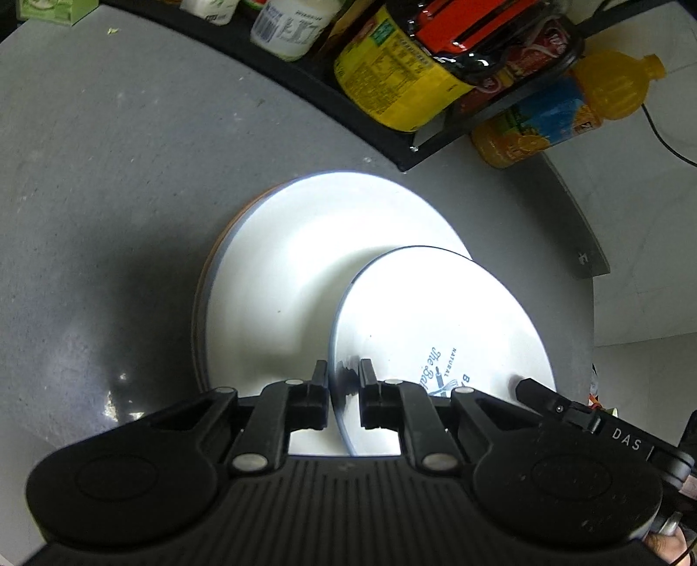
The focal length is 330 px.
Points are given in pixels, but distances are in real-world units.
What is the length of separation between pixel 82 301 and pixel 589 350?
0.730 meters

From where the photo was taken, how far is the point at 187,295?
6.42 inches

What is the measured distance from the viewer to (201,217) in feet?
0.568

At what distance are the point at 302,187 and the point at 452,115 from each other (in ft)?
0.485

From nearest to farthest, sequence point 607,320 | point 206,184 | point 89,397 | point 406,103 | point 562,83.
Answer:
point 89,397 < point 206,184 < point 406,103 < point 562,83 < point 607,320

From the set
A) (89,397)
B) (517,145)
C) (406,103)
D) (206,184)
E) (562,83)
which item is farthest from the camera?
(517,145)

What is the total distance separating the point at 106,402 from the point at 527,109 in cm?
44.6

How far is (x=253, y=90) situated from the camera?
0.204 metres

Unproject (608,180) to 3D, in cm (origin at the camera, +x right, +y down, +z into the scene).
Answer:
(42.7, -18.2, 37.4)

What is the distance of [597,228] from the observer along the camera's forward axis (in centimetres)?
47.5

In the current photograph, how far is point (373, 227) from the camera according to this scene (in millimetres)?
198

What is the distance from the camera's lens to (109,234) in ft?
0.467

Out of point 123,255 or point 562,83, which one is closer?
point 123,255

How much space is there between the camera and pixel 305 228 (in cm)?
17.4

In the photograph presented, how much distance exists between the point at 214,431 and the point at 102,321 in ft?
0.376

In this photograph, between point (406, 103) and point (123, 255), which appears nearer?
point (123, 255)

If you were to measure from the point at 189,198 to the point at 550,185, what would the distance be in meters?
0.507

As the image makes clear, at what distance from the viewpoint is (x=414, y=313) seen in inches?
7.67

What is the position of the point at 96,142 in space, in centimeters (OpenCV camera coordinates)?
(-15.3, -9.2, 13.9)

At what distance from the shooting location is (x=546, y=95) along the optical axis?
255 mm

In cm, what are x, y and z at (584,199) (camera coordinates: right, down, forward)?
(41.3, -16.1, 43.3)

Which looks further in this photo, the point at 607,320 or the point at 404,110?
the point at 607,320

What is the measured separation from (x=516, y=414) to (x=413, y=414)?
3.1 centimetres
